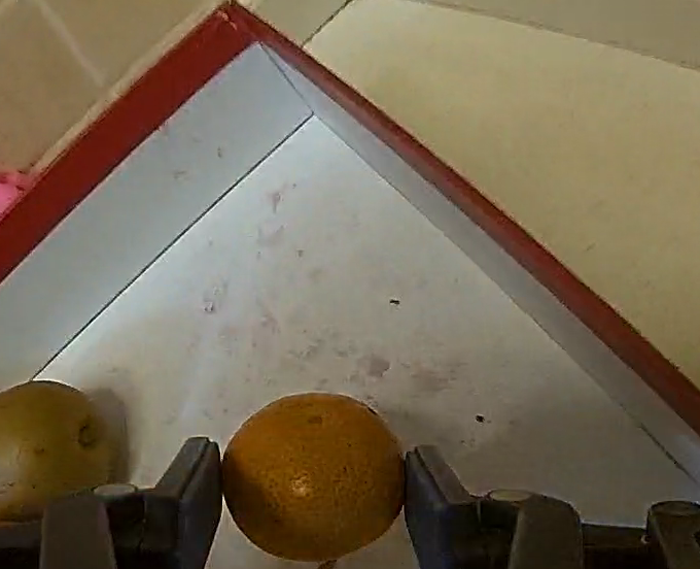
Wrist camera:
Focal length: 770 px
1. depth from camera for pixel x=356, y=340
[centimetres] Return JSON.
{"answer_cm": 25.2}
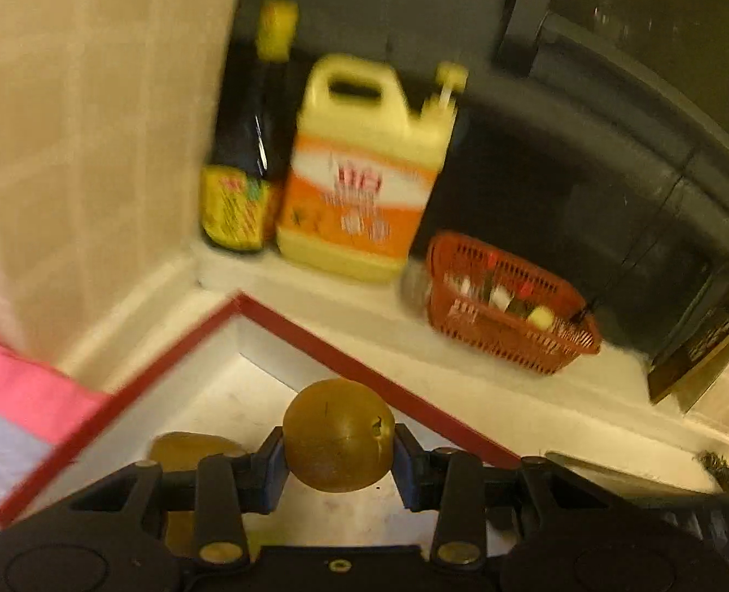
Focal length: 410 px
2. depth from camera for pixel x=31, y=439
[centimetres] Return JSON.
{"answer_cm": 19.3}
